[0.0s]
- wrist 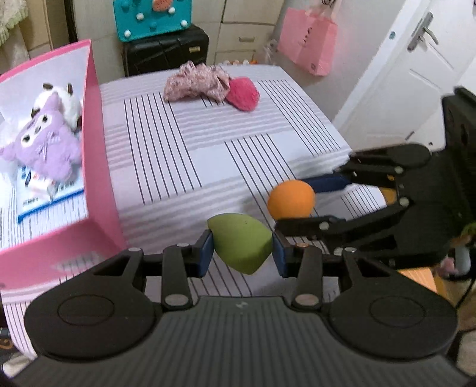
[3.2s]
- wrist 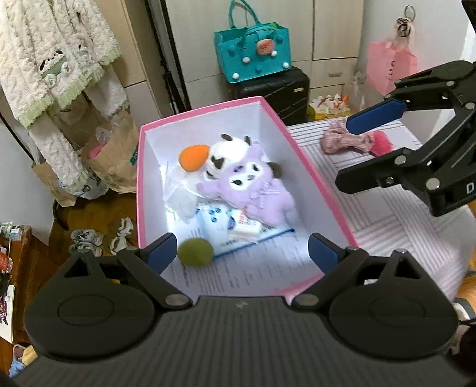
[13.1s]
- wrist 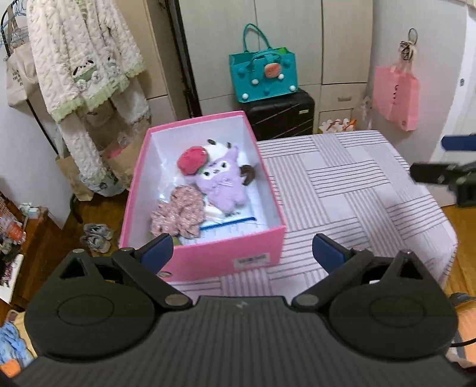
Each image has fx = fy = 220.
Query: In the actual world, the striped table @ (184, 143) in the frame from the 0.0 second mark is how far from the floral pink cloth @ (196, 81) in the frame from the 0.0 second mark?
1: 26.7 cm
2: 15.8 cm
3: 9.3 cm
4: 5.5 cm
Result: 3: 9.3 cm
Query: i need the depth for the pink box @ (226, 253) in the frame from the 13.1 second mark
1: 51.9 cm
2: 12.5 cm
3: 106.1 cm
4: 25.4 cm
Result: 4: 25.4 cm
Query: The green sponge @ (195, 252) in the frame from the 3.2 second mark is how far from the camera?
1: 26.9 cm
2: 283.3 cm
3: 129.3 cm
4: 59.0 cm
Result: 1: 26.9 cm
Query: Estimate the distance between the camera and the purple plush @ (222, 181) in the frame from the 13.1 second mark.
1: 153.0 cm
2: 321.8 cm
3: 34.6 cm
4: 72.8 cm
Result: 3: 34.6 cm
